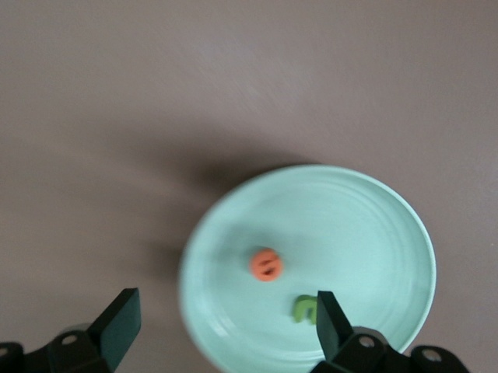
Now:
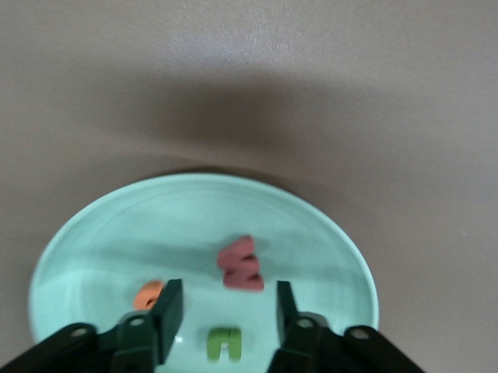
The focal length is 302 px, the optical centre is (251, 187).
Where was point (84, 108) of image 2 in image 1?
[254, 116]
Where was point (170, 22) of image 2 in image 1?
[326, 72]
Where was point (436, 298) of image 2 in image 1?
[467, 291]
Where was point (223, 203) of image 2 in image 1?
[334, 195]
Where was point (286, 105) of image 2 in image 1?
[386, 134]
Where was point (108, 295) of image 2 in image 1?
[229, 257]
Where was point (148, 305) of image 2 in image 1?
[259, 268]
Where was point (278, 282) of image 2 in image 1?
on the gripper
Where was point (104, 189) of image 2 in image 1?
[249, 174]
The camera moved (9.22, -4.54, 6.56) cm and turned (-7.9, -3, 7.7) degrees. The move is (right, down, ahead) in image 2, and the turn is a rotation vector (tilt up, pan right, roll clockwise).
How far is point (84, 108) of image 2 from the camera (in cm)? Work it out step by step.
Match in image 1: (254, 116)
Lens distortion: small
Without the rotation = (254, 116) rotated by (7.9, 3, -7.7) degrees = (257, 69)
Parallax in x = 257 − 84 = 173 px
Pixels from centre = 257 − 251 = 6 px
Depth = (focal length × move right − pixels from centre × move ahead) ÷ parallax = (302 × 9.22 − 6 × 6.56) ÷ 173 = (2784.44 − 39.36) ÷ 173 = 2745.08 ÷ 173 = 15.9 cm
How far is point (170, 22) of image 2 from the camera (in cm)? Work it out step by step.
Match in image 1: (326, 72)
Lens distortion: small
Without the rotation = (326, 72) rotated by (7.9, 3, -7.7) degrees = (328, 8)
Parallax in x = 328 − 170 = 158 px
Pixels from centre = 328 − 251 = 77 px
Depth = (focal length × move right − pixels from centre × move ahead) ÷ parallax = (302 × 9.22 − 77 × 6.56) ÷ 158 = (2784.44 − 505.12) ÷ 158 = 2279.32 ÷ 158 = 14.4 cm
